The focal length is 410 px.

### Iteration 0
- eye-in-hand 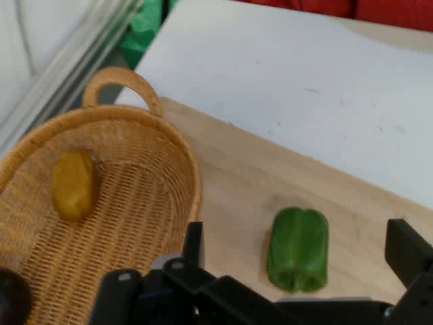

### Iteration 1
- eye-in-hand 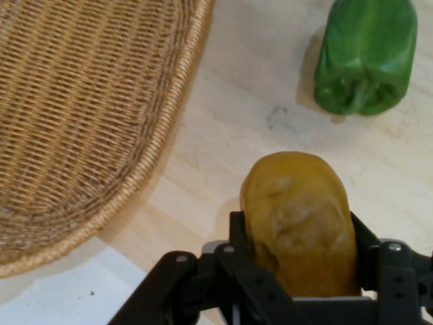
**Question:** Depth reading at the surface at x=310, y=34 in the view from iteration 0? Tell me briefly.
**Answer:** Somewhere near 68.2 cm.

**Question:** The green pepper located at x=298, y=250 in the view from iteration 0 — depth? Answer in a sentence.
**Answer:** The green pepper located at x=298, y=250 in the view from iteration 0 sits about 41.6 cm away.

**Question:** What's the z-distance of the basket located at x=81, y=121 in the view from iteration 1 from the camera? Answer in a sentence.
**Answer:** The depth is 34.5 cm.

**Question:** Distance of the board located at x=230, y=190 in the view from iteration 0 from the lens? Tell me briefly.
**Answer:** Depth: 53.0 cm.

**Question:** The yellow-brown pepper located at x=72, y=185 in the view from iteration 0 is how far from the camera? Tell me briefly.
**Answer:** About 49.2 cm.

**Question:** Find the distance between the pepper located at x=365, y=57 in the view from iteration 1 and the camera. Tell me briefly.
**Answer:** 26.6 cm, roughly.

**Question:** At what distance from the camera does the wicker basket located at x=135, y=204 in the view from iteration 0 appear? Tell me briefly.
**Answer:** Around 53.3 cm.

